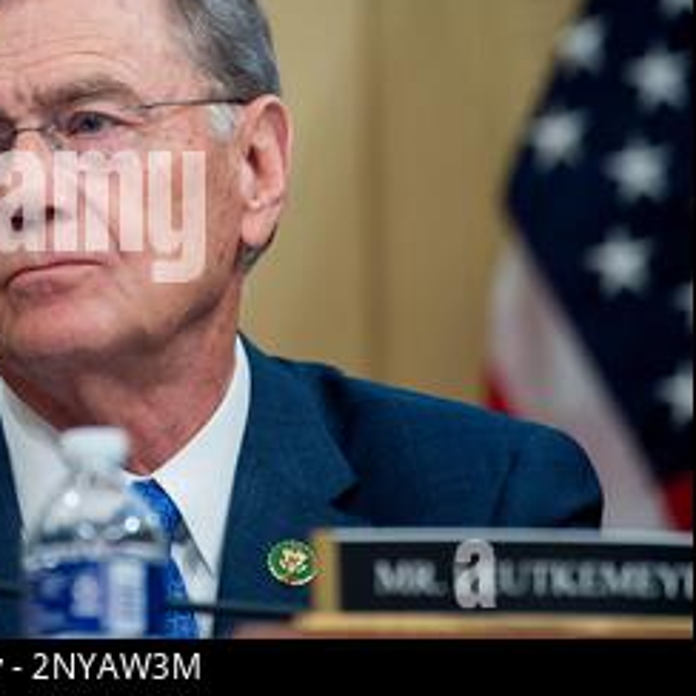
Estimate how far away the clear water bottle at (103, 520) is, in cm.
320.8
